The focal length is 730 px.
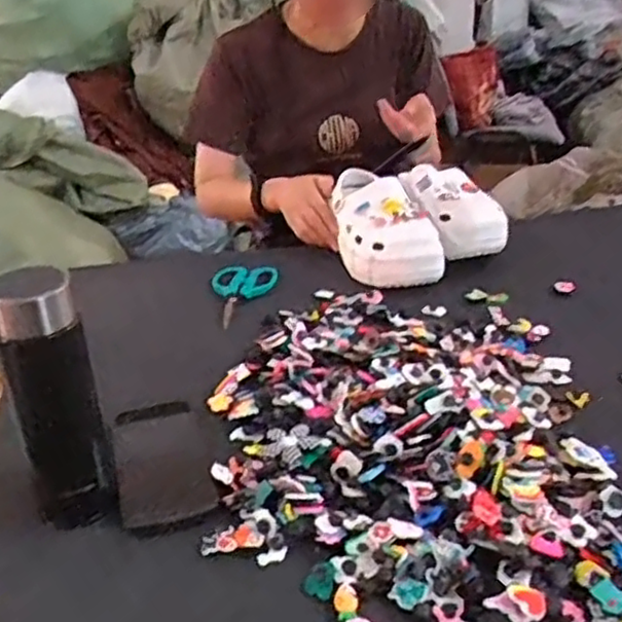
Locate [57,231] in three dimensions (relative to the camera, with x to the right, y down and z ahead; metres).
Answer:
(-0.827, -0.258, 2.393)

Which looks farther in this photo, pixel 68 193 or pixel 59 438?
pixel 68 193

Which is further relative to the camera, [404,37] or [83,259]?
[83,259]

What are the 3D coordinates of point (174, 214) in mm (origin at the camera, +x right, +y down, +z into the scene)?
(-447, -316, 2398)

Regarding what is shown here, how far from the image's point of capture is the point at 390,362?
0.725 metres

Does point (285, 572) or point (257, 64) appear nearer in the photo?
point (285, 572)

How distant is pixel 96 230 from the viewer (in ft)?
7.896

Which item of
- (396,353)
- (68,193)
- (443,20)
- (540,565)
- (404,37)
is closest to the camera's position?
(540,565)

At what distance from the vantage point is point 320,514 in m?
0.578

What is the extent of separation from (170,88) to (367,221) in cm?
165.4

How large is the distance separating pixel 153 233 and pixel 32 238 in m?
0.386

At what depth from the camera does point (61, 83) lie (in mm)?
2496

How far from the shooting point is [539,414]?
0.687 metres

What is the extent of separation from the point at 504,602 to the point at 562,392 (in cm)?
27.9

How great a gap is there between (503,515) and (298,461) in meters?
0.174

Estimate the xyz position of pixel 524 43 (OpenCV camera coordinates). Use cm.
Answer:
(78.5, -98.1, 267.5)

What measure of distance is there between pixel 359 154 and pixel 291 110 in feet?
0.458

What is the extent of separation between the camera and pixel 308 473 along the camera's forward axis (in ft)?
2.046

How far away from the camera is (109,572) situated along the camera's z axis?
0.540m

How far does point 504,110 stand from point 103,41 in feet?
4.504

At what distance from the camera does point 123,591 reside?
0.529 m

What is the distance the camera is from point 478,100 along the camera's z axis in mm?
2325

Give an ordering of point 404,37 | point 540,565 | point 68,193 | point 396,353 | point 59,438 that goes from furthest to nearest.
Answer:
point 68,193, point 404,37, point 396,353, point 59,438, point 540,565
